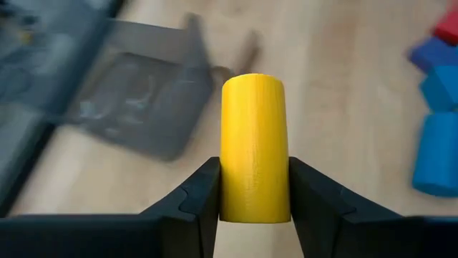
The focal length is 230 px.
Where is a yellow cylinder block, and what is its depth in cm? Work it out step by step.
Position in the image: (255, 183)
Edge pixels: (255, 74), (255, 222)
Size in the image = 222 - 74 = 148 px
Real size ≈ 5.9 cm
Distance = focal length × real size / size in the image = 230 × 5.9 / 148 = 9.2 cm
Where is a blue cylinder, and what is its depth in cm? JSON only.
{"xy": [434, 181], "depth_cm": 16.5}
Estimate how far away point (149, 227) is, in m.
0.036
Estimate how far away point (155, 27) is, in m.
0.264
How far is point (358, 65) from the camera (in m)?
0.242
